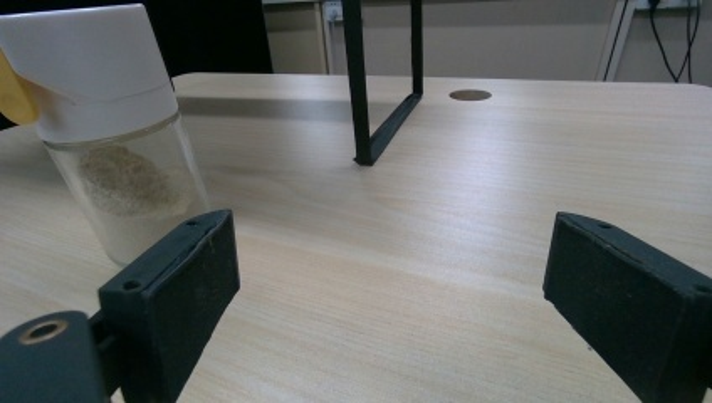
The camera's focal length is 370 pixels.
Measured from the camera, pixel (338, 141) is 413 mm away.
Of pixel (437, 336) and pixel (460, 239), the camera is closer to pixel (437, 336).
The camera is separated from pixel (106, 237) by 233 mm.
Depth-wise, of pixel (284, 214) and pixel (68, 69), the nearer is pixel (68, 69).
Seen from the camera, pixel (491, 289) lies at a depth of 211 mm.
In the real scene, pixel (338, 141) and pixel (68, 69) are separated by 267 mm, point to point.
